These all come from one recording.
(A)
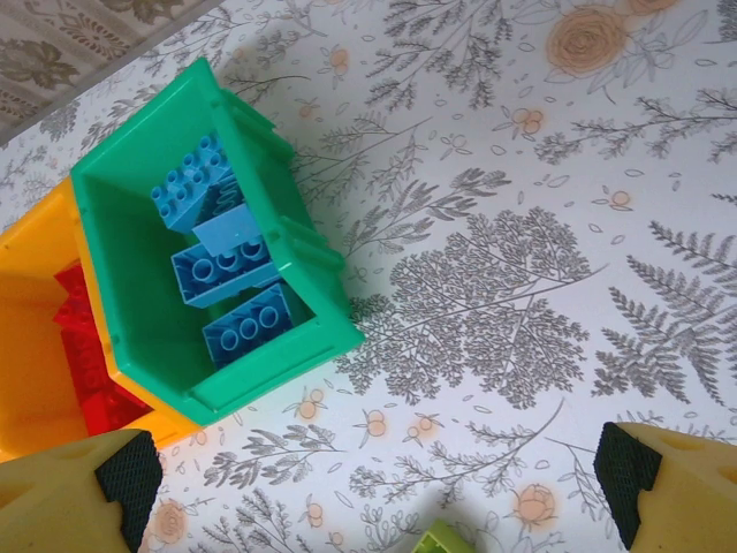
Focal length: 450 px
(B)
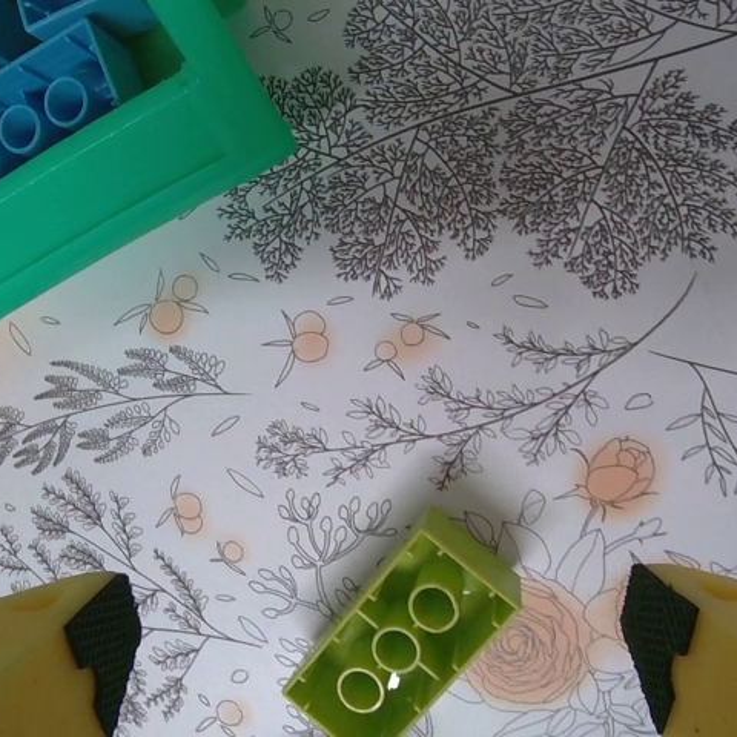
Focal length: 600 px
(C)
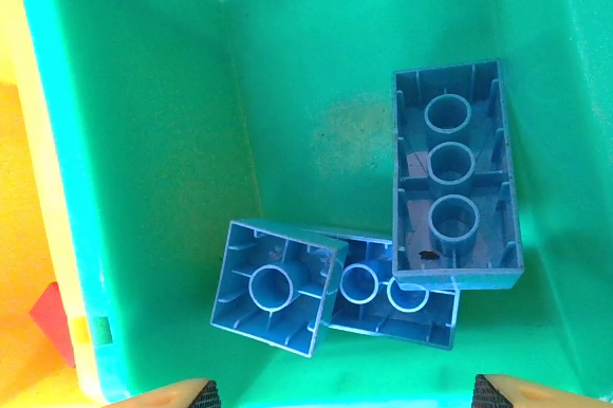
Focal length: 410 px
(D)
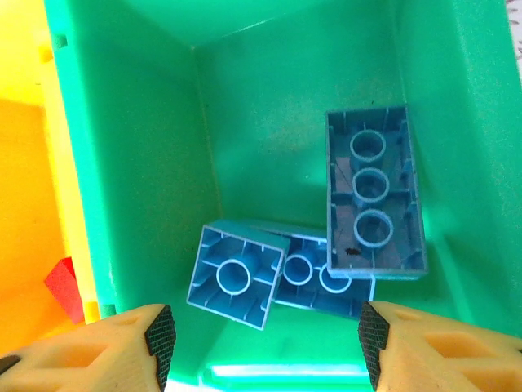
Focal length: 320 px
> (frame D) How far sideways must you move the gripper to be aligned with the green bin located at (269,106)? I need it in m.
0.003 m right
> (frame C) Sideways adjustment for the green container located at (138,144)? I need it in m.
0.058 m left
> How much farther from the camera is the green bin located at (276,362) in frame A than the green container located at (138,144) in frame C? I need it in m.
0.137 m
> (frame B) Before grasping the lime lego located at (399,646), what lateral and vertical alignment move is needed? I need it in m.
0.006 m right, then 0.063 m down
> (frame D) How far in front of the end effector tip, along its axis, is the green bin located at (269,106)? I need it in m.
~0.094 m
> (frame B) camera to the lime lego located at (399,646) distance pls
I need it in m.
~0.159 m
